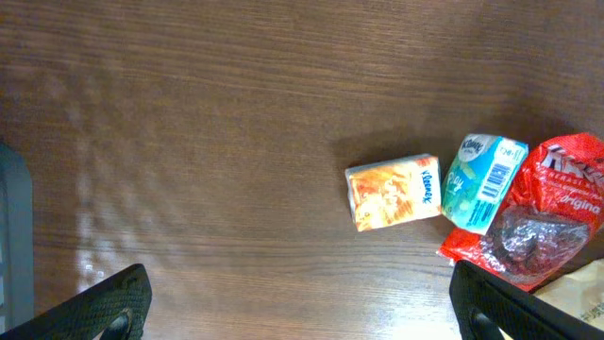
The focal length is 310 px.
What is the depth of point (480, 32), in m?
0.259
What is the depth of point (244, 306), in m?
0.307
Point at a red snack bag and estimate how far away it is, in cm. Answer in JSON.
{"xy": [542, 212], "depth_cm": 25.5}
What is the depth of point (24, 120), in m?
0.268
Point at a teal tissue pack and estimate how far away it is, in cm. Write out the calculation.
Pixel: (483, 179)
Edge pixels: (454, 224), (501, 136)
Size in the image = sqrt((501 - 454)^2 + (224 - 136)^2) = 100 px
Real size: about 7.6 cm
Distance = focal length * real size / size in the image = 310 * 7.6 / 100 = 23.6 cm
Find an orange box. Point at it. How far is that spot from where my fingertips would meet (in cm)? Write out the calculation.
Where the fingertips would meet: pixel (300, 279), depth: about 9.5 cm
Orange box: pixel (394, 192), depth: about 25.8 cm
Ahead = object depth - fingertip depth = 25.8 - 9.5 = 16.3 cm
Right of the fingertips: about 7.8 cm
Down from the fingertips: about -1.6 cm
Total distance = sqrt(ahead^2 + right^2 + down^2) = sqrt(16.3^2 + 7.8^2 + (-1.6)^2) = 18.1 cm
